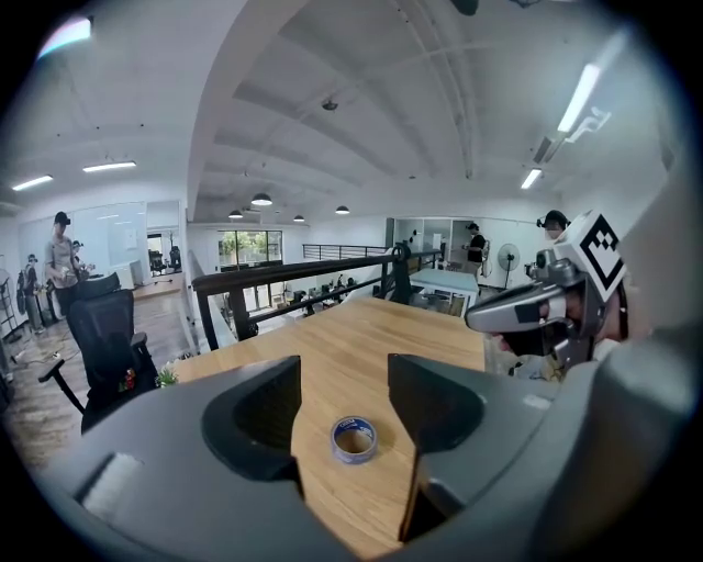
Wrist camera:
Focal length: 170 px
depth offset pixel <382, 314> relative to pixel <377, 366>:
40.5 cm
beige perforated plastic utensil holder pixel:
not in frame
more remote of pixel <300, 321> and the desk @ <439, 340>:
pixel <300, 321>
